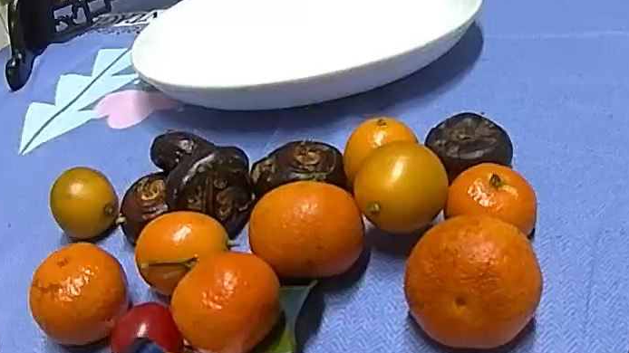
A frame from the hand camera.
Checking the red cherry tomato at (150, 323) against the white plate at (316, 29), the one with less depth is the red cherry tomato.
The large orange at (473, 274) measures 45 mm across.
